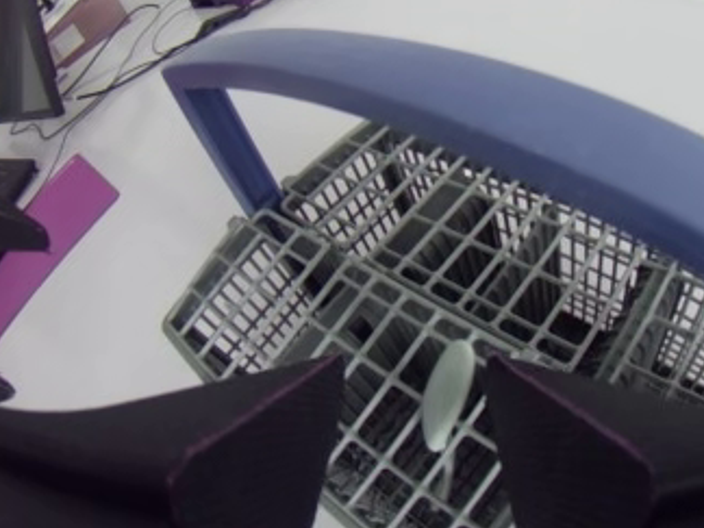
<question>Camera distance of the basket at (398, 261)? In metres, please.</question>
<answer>Around 0.19 metres</answer>
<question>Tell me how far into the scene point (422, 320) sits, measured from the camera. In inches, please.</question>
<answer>Around 6 inches</answer>
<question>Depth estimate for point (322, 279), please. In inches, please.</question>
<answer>Around 8 inches</answer>
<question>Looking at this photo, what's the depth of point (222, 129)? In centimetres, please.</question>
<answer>Around 18 centimetres</answer>
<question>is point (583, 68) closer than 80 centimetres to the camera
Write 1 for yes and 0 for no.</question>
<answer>1</answer>
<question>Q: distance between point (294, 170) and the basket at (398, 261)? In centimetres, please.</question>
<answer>Around 28 centimetres</answer>
